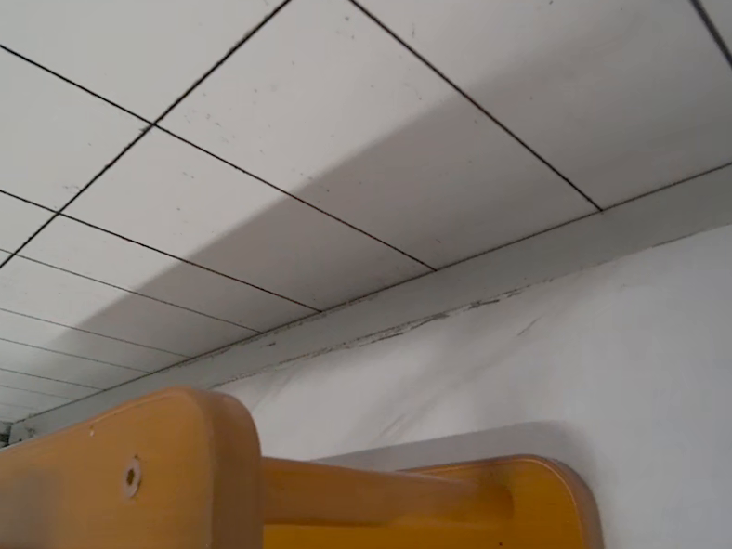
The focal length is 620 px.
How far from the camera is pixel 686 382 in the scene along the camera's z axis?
20.1 centimetres

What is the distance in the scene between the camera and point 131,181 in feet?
0.773

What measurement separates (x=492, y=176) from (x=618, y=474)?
10.2cm

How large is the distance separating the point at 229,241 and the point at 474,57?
136 mm

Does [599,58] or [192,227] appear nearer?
[599,58]

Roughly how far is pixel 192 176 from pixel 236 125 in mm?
33

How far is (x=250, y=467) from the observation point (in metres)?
0.116

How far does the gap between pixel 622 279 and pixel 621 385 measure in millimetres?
34

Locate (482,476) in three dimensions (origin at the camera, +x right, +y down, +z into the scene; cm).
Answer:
(4.0, 6.7, 22.7)

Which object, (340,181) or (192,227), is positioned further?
(192,227)

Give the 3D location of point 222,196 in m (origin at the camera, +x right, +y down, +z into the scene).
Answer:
(-0.058, -0.029, 0.244)

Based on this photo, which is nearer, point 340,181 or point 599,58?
point 599,58

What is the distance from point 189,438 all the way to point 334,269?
18.5 centimetres

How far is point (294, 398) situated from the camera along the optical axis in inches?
12.82

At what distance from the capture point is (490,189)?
24.0 cm

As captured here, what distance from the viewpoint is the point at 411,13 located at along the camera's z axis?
173 millimetres

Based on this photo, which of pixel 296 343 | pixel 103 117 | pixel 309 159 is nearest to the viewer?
pixel 103 117

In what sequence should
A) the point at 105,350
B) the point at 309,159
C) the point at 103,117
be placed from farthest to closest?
the point at 105,350 → the point at 309,159 → the point at 103,117

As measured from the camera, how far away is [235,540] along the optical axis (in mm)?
108

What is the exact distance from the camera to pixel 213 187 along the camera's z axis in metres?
0.239

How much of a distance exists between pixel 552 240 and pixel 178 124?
0.152 m

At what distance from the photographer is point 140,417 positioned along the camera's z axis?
131mm

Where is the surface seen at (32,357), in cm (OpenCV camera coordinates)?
(-24.1, 5.6, 42.5)
